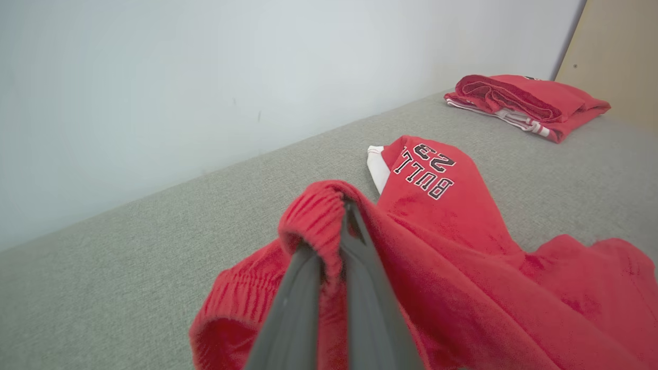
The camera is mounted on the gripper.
1. Which of the spot at <559, 41> or the spot at <482, 162> is the shorter distance from the camera?
It's the spot at <482, 162>.
2. Do you think the spot at <249, 44> or the spot at <100, 271> is closer to the camera?
That would be the spot at <100, 271>.
3. At what distance from the camera does the spot at <454, 66> appear? I need it in centimetres.
About 71.8cm from the camera.
4. Compute the depth of the spot at <425, 200> in camera coordinates. I need it in centimetres.
The spot at <425, 200> sits about 21.9cm away.
5. how far between the spot at <101, 77> and the spot at <100, 271>
I need it in centimetres.
roughly 27.2cm
